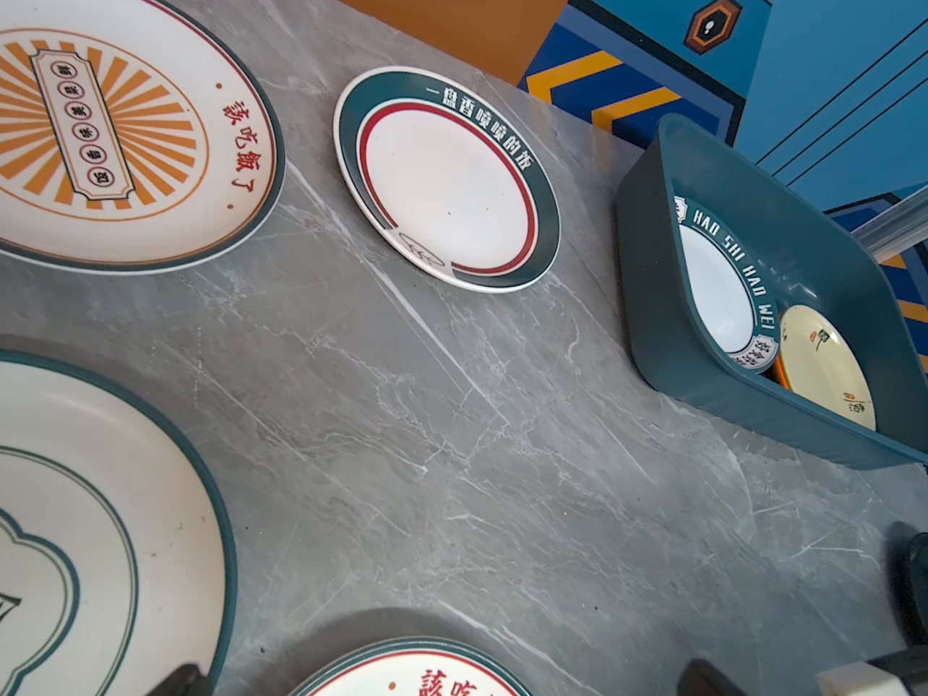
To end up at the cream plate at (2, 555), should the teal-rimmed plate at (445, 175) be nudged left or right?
left
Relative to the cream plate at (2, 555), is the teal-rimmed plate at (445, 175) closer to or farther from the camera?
farther
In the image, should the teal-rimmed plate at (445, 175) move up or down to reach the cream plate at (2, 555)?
down
